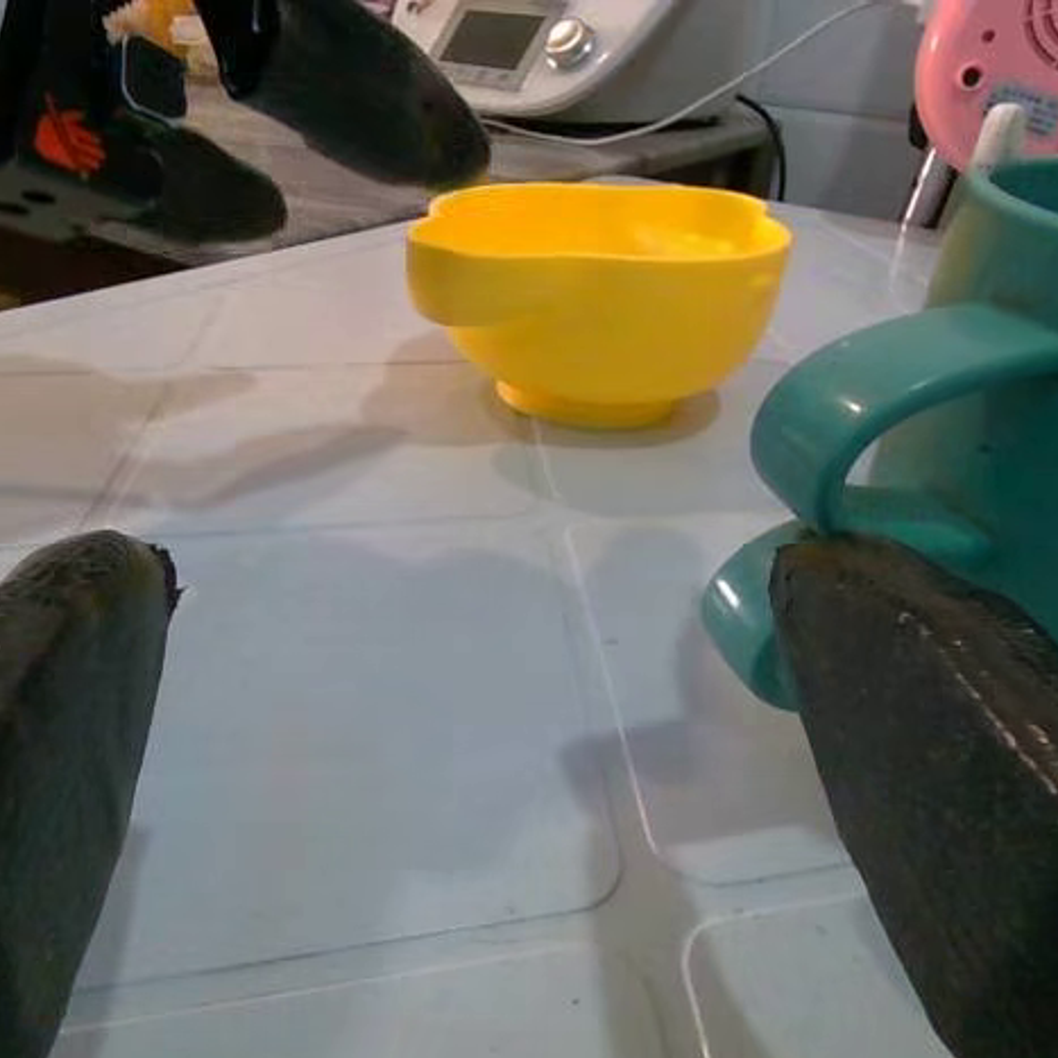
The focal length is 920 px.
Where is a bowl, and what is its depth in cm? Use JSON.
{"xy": [606, 304], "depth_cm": 23.9}
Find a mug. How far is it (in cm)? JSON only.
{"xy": [1013, 406], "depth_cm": 10.8}
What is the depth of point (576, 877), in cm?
13.8
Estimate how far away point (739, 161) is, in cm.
86.0
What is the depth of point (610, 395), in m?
0.261
